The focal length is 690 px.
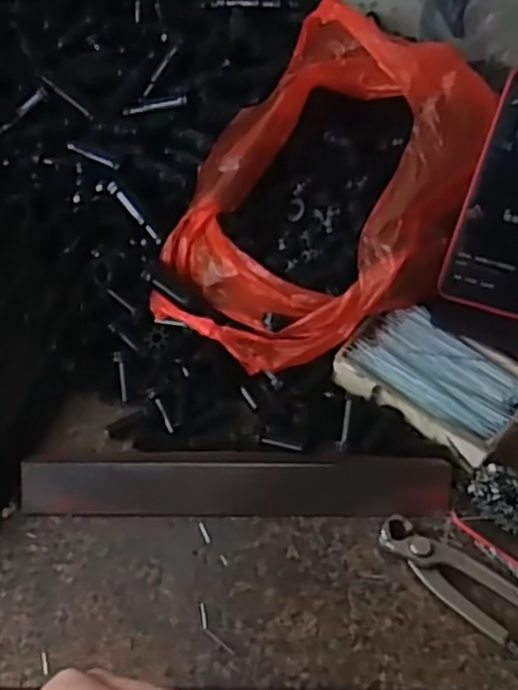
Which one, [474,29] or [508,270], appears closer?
[508,270]

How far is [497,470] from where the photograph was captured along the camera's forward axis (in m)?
0.482

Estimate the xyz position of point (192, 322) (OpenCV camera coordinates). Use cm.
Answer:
(-5.0, -1.6, 51.1)

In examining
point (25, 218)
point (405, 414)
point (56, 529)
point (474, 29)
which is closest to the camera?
point (56, 529)

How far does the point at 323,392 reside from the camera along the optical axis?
51.4 centimetres

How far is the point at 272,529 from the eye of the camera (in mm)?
465

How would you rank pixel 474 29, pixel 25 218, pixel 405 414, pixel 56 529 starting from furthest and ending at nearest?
1. pixel 474 29
2. pixel 25 218
3. pixel 405 414
4. pixel 56 529

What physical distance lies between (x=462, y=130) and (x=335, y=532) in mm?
303

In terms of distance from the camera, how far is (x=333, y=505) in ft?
1.551

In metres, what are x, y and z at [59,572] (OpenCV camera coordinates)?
(-0.128, 0.146, 0.434)

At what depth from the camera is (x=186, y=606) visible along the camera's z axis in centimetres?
42.5

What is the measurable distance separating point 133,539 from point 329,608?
13.3 centimetres

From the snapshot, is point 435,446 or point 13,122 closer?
point 435,446

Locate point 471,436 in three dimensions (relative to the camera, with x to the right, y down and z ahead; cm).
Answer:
(14.5, 6.3, 48.3)

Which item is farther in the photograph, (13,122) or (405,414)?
(13,122)

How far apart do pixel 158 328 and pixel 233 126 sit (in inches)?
6.88

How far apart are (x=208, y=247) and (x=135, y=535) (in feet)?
0.720

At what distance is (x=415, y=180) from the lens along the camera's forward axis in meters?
0.507

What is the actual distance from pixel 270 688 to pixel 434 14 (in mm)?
601

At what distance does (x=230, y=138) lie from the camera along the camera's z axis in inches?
21.69

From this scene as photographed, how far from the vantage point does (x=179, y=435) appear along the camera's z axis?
0.493 meters

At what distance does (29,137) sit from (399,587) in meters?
0.504

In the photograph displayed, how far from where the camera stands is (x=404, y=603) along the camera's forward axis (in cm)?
43.8
